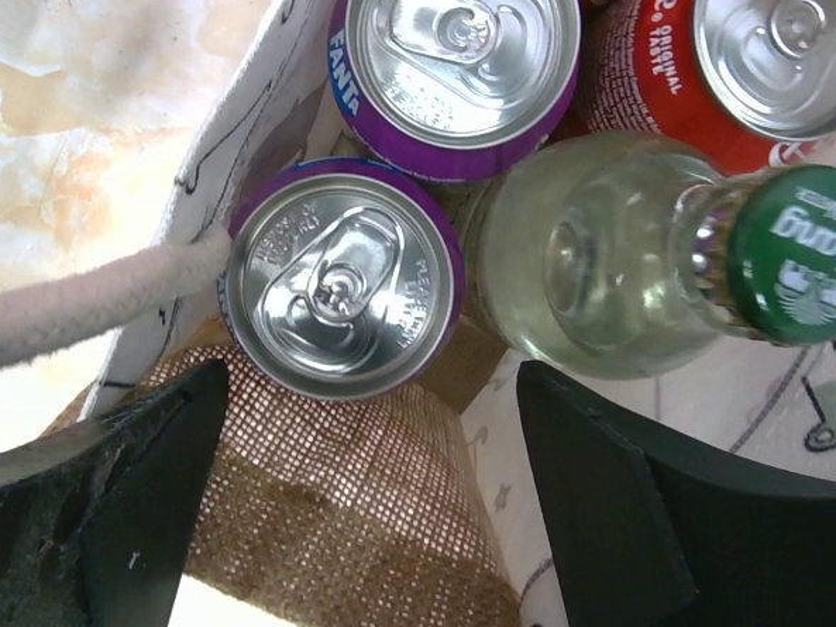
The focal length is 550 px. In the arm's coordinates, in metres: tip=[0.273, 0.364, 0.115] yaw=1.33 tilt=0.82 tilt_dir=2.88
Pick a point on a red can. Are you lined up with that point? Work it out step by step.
Red can: pixel (752, 50)
Spot straight below the gripper: (370, 368)
Error right in the image ≈ 0.085 m
Error up in the image ≈ 0.077 m
Image right, in the arm's axes = (cos(yaw), sin(yaw)) = (cos(1.33), sin(1.33)) = (0.238, 0.971)
Image up, in the arm's axes = (-sin(yaw), cos(yaw)) = (-0.971, 0.238)
Move = error right × image right + error up × image up = 0.085 × (0.238, 0.971) + 0.077 × (-0.971, 0.238) = (-0.055, 0.101) m
Target = tip + move = (0.273, 0.364) + (-0.055, 0.101) = (0.218, 0.465) m
Length of the move = √((-0.055)² + 0.101²) = 0.115 m
Lined up (within 0.02 m)? 0.115 ≥ 0.02, so no
